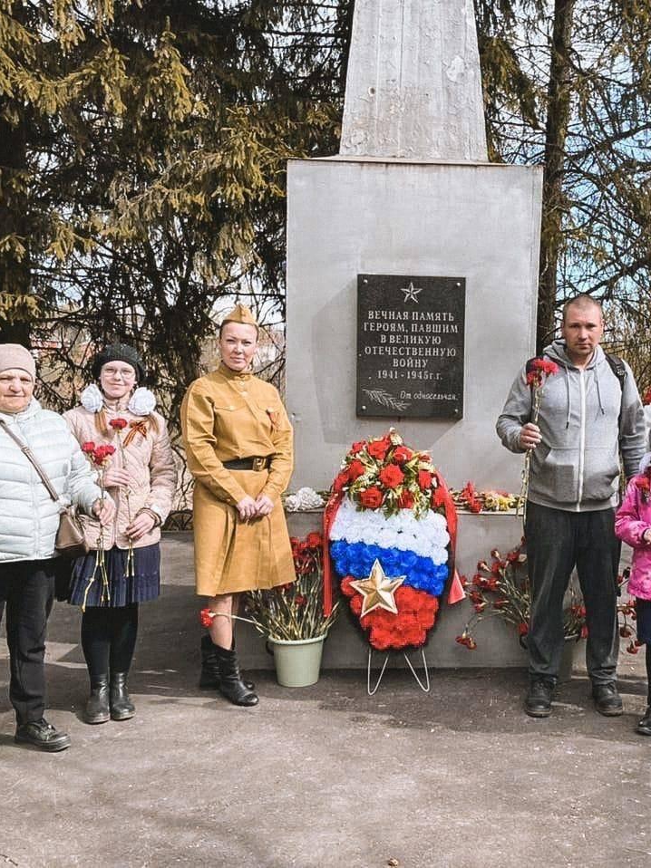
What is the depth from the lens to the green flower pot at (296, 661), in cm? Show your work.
Edge pixels: (269, 646), (323, 646)
Actual size across the view ≈ 26.4 cm
Size in pixels = 323 - 269 = 54 px
Focal length ≈ 920 px
Distance from the camera = focal length * actual size / size in pixels = 920 * 26.4 / 54 = 449.8 cm
